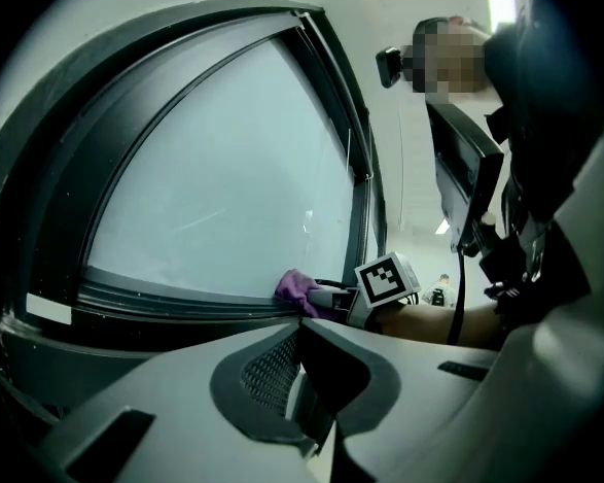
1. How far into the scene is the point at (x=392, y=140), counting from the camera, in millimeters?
1447 mm
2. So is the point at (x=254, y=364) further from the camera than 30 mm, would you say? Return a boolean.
True
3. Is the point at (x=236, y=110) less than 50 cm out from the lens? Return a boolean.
True
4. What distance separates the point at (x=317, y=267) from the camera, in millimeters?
501 mm
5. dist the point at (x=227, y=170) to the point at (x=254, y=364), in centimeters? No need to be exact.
25 cm
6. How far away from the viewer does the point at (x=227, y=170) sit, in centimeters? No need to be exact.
22 cm
